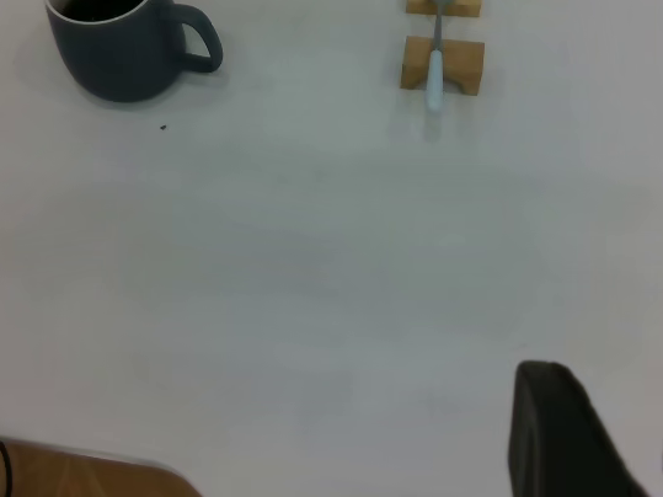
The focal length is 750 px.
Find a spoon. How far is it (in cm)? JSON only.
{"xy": [437, 53], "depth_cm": 54.8}
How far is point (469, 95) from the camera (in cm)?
58.1
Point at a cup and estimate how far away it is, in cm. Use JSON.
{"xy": [121, 48], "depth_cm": 53.5}
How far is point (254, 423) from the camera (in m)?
0.458
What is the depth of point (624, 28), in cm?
61.1
